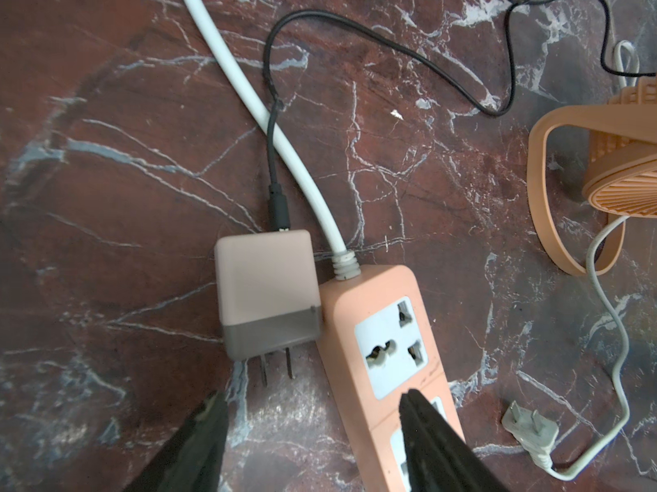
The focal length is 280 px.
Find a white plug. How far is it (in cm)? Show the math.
Location: (530, 430)
Edges: (524, 449), (545, 417)
Span in pixels = √((545 - 524)² + (449 - 417)²) = 38 px
Actual span ≈ 2.6 cm
Depth = focal length × actual span / span in pixels = 280 × 2.6 / 38 = 19.2 cm
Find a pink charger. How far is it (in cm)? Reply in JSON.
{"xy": [267, 294], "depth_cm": 11.2}
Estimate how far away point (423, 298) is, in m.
0.18
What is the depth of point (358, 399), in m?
0.12
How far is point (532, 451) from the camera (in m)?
0.19
